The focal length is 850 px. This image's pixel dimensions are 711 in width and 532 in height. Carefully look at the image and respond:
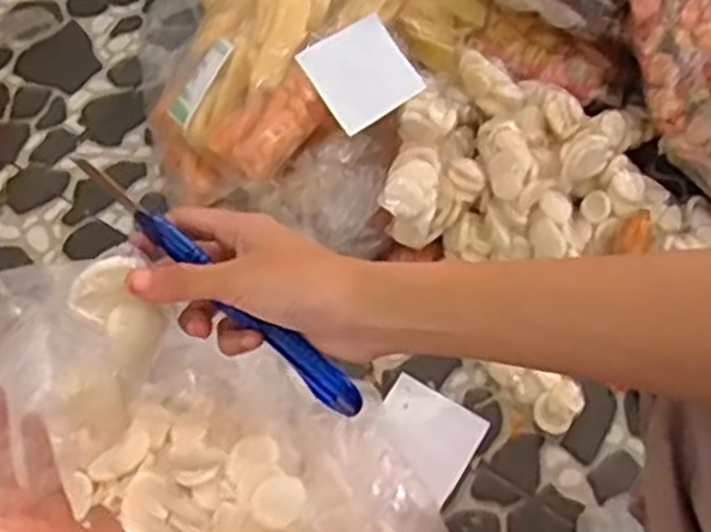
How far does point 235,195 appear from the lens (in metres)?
0.784

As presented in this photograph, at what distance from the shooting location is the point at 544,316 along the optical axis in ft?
1.135

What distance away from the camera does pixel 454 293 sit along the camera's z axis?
1.197ft

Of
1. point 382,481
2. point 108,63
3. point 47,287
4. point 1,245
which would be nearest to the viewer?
point 382,481

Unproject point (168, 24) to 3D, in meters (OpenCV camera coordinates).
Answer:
(-0.219, -0.285, 0.980)

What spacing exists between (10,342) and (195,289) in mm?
351

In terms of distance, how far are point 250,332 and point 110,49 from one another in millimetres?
690

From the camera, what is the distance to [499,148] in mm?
768

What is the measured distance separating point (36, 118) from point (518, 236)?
55.5 centimetres

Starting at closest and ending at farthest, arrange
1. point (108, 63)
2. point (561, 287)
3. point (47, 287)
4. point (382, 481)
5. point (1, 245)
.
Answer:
1. point (561, 287)
2. point (382, 481)
3. point (47, 287)
4. point (1, 245)
5. point (108, 63)

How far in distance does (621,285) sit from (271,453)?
0.379m

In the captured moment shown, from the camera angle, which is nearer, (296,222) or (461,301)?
(461,301)

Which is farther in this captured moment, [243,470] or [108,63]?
[108,63]

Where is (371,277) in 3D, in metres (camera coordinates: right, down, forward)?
(0.008, 0.004, 0.380)

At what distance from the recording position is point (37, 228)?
0.890 meters

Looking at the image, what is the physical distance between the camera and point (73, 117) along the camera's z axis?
0.962m

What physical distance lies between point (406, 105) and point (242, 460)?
0.339 meters

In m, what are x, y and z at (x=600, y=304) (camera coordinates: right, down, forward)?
(0.097, 0.014, 0.334)

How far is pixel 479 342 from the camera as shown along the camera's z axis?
366mm

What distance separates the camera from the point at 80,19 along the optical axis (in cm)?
103.5

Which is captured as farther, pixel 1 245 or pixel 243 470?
pixel 1 245

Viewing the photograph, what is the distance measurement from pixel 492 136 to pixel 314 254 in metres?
0.430

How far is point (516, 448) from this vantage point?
0.741m
